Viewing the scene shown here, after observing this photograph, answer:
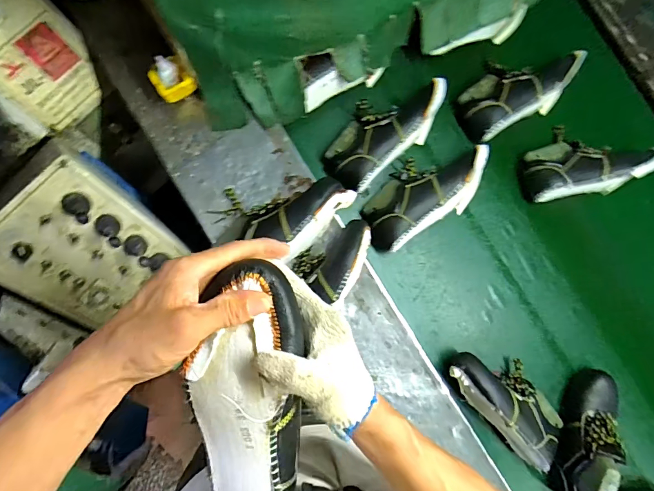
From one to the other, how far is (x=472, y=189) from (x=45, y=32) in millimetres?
868

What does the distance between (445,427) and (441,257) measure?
335mm

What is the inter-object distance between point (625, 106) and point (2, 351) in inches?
55.28

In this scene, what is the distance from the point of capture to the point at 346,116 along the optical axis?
2.751 ft

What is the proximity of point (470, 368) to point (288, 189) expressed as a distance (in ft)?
1.607

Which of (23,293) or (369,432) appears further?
(23,293)

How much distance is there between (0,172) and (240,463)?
2.352ft

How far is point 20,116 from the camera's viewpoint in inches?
29.08

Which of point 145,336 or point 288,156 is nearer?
point 145,336

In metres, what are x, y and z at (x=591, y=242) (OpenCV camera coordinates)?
(0.612, -0.007, 0.906)

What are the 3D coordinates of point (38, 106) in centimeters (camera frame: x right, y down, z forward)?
(-55.4, -26.7, 75.2)

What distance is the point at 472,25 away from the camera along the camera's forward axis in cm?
80.1

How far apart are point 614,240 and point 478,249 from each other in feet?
1.090

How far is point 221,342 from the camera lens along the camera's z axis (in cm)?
31.5

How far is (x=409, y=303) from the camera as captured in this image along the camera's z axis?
82.0 cm

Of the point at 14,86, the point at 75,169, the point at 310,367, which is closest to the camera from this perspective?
the point at 310,367

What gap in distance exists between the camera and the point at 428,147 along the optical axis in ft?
2.798

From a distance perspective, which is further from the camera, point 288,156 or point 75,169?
point 288,156

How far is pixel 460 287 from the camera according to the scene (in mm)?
830

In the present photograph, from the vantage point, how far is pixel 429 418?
2.403ft

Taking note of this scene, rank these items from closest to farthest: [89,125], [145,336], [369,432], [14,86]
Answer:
[145,336] < [369,432] < [14,86] < [89,125]

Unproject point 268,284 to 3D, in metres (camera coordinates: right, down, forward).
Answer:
(-0.046, 0.031, 0.309)

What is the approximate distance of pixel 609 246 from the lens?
897 mm
